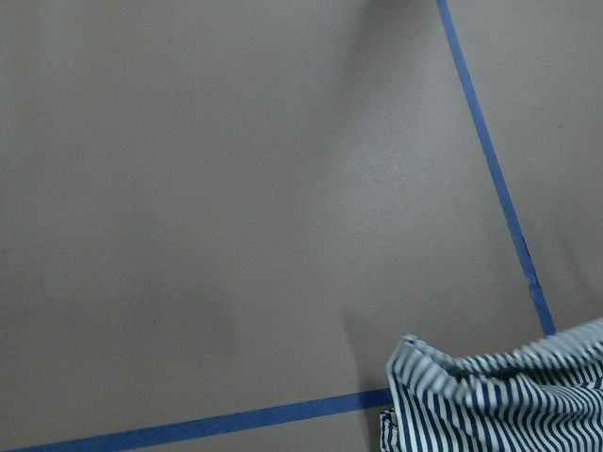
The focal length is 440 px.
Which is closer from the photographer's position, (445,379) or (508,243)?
(445,379)

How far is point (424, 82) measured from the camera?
0.366m

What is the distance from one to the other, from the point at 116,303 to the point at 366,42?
28.4 cm

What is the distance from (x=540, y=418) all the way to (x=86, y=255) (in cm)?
30.7

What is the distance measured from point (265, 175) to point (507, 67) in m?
0.242

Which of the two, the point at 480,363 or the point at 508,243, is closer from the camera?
the point at 480,363

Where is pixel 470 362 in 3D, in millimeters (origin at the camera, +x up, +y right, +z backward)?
(-88, 111, -288)

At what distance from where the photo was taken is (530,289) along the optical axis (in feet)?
1.042

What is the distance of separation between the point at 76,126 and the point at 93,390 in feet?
0.591

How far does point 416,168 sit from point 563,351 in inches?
6.41

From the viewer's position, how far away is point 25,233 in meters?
0.281

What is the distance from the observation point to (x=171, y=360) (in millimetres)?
267

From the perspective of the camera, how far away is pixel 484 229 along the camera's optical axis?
0.328m

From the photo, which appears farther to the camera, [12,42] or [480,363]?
[12,42]

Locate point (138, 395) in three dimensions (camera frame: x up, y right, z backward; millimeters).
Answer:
(-99, -97, -258)

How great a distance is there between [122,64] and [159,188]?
109mm

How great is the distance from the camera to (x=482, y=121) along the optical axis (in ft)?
1.186

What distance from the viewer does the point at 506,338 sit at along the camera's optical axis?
0.302 m

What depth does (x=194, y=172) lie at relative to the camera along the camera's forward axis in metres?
0.311

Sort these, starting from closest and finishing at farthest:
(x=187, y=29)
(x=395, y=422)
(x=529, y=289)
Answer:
(x=395, y=422), (x=529, y=289), (x=187, y=29)

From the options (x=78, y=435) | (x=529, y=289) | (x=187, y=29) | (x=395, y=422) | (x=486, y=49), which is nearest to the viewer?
(x=78, y=435)

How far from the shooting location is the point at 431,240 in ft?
1.045

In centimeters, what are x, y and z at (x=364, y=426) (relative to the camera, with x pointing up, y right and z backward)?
(-12.2, 3.8, -27.0)
